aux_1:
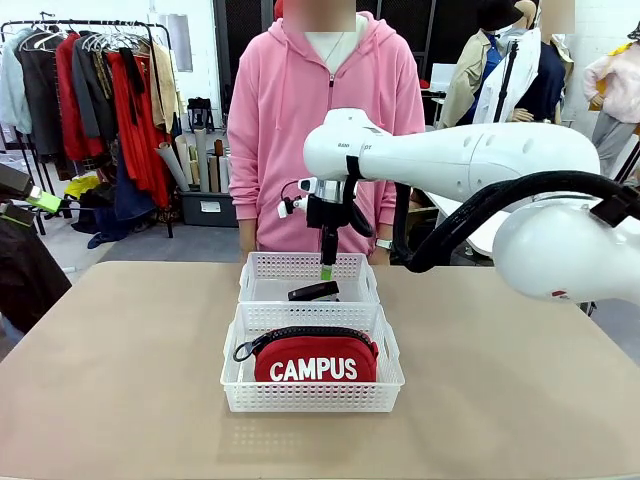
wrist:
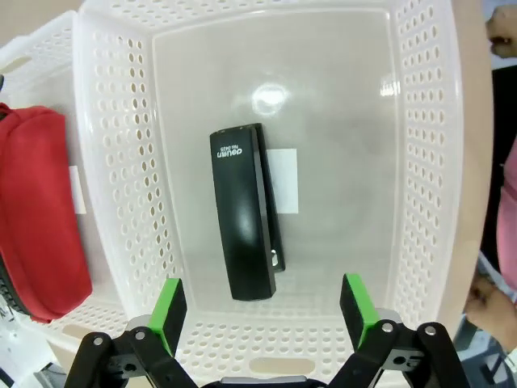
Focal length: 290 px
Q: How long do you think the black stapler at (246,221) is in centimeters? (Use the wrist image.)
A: 11.1 cm
